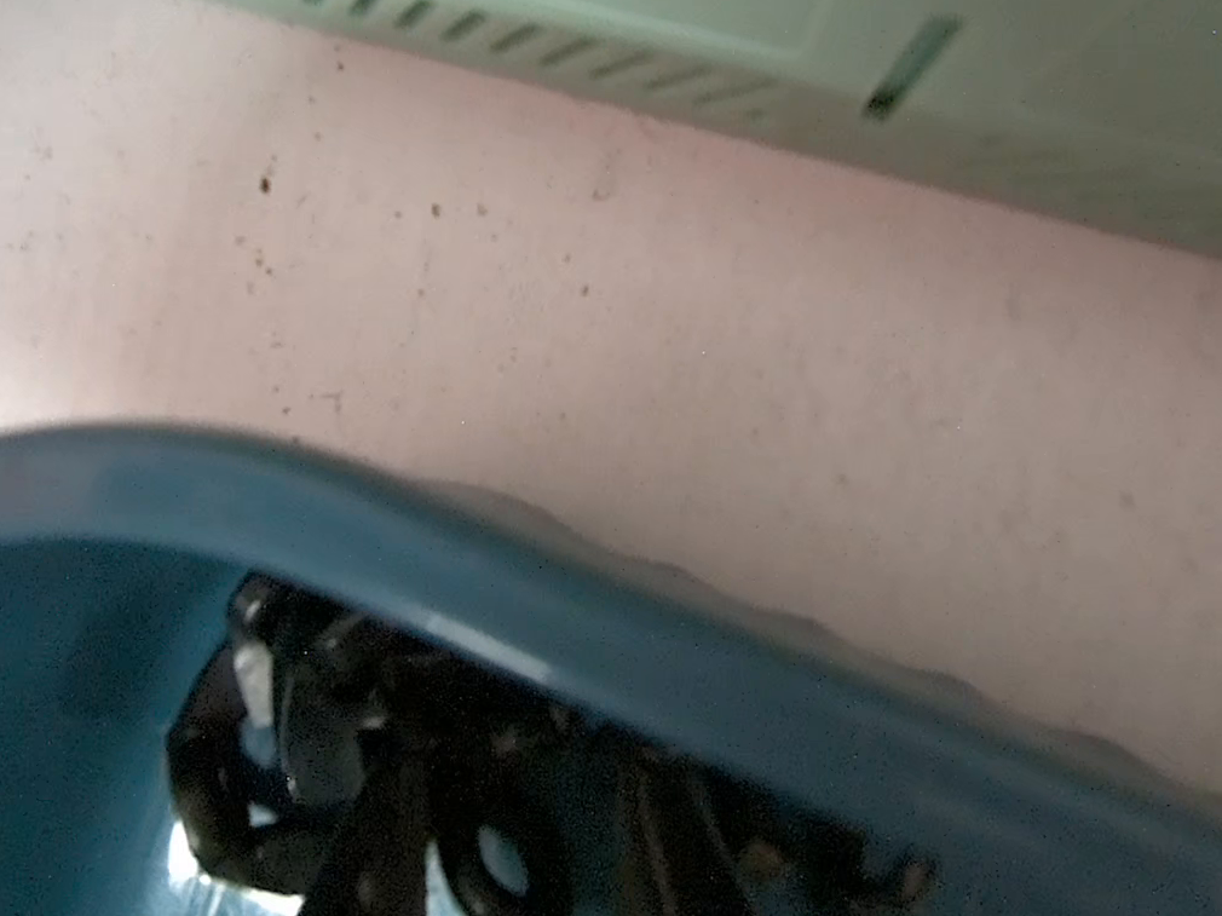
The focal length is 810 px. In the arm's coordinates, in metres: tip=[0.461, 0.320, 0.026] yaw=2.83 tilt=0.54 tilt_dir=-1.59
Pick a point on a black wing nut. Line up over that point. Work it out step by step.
Black wing nut: pixel (507, 866)
Spot straight below the gripper: (552, 782)
Error right in the picture ≈ -0.006 m
Error up in the picture ≈ -0.010 m
Picture right, in the arm's axes = (cos(yaw), sin(yaw)) = (cos(2.83), sin(2.83)) = (-0.952, 0.307)
Picture up, in the arm's axes = (-sin(yaw), cos(yaw)) = (-0.307, -0.952)
Move = error right × picture right + error up × picture up = -0.006 × (-0.952, 0.307) + (-0.010) × (-0.307, -0.952) = (0.009, 0.008) m
New position = tip + move = (0.461, 0.320) + (0.009, 0.008) = (0.470, 0.328) m
Distance to move = √(0.009² + 0.008²) = 0.012 m
Lined up to begin with (within 0.02 m)? 0.012 < 0.02, so yes
